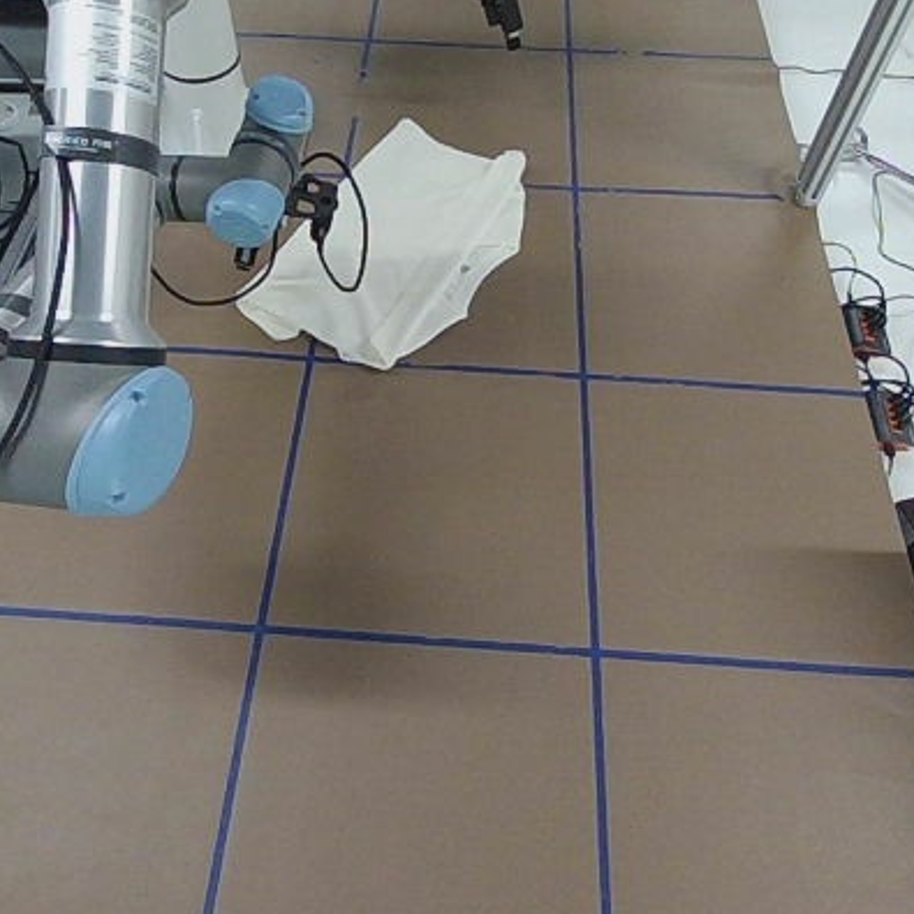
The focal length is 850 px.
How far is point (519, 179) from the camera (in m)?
1.45
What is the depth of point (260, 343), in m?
1.26
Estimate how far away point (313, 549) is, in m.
1.08
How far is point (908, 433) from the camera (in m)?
1.27
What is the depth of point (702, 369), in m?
1.24
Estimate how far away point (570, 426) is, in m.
1.19
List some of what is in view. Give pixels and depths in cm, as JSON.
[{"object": "white hook reacher stick", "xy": [861, 146], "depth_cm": 165.4}]
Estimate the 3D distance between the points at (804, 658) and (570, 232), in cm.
72.8
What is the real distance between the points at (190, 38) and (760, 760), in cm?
117.7
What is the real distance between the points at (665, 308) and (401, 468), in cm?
49.0
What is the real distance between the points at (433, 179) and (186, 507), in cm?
69.2
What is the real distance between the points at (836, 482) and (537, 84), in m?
0.93
